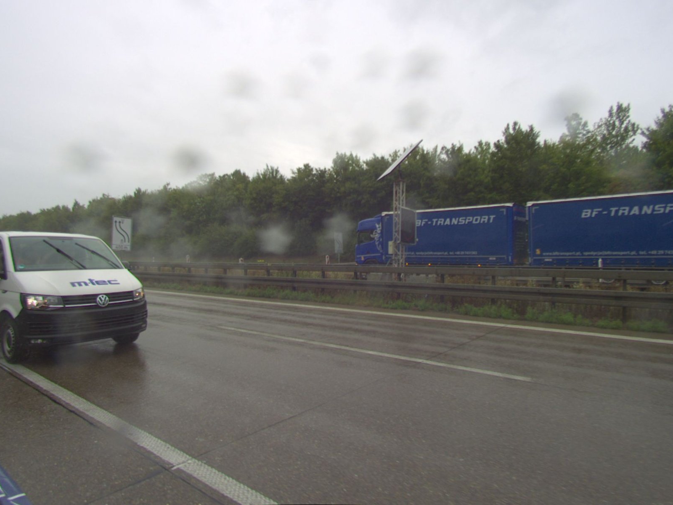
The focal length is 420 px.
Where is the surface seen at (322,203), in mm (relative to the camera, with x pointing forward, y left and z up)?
(49800, 1711, 5651)

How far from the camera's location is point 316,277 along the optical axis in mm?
14581

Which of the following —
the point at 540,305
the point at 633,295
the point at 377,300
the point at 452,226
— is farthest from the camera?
the point at 452,226

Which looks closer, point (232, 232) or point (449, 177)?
point (449, 177)

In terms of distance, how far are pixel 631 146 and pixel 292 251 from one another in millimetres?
39587

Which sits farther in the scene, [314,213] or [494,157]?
[314,213]

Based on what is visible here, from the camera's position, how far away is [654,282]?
1100cm

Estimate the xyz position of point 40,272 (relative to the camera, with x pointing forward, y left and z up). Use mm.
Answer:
(6947, 5071, -324)

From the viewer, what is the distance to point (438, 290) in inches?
435

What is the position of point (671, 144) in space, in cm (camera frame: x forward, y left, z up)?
(2999, -2290, 720)

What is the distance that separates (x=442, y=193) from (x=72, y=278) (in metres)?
35.6

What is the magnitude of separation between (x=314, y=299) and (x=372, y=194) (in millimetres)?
31859

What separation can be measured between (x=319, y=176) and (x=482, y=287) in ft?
133

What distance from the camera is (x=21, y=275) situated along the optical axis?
21.8 ft

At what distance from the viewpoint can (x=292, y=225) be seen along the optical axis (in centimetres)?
5038

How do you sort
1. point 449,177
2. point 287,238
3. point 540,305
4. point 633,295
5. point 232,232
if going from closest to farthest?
1. point 633,295
2. point 540,305
3. point 449,177
4. point 287,238
5. point 232,232

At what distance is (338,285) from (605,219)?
45.6 ft

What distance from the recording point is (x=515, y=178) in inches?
1427

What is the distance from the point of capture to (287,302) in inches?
541

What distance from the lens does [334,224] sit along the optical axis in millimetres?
46673

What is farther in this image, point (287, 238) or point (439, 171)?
point (287, 238)

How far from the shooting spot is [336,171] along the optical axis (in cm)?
4668

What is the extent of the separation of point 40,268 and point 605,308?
11.2m
